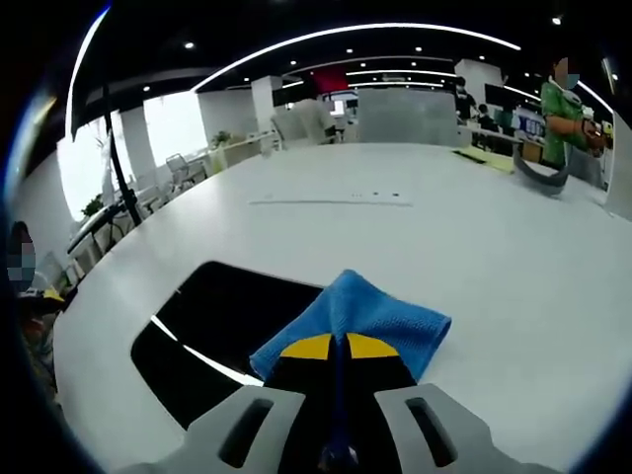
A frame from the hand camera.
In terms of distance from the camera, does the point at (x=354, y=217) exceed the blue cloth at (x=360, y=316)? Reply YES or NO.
YES
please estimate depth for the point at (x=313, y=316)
13.1cm
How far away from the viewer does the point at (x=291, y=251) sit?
23.1cm
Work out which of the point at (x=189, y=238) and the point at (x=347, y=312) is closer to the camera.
the point at (x=347, y=312)
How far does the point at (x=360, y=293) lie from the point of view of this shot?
13.5cm
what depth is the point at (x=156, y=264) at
25.3cm
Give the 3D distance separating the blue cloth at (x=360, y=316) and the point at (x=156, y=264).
32.3cm
